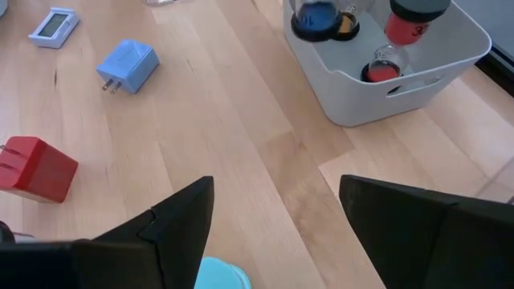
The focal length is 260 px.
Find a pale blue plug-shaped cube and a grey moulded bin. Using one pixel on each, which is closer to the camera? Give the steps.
Pale blue plug-shaped cube: at (127, 67), depth ≈ 29.8 cm
Grey moulded bin: at (357, 103), depth ≈ 23.9 cm
Comparison: 23.9 < 29.8
Closer: grey moulded bin
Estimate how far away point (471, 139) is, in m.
0.271
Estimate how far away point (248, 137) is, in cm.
28.2
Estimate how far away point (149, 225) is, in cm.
6.5
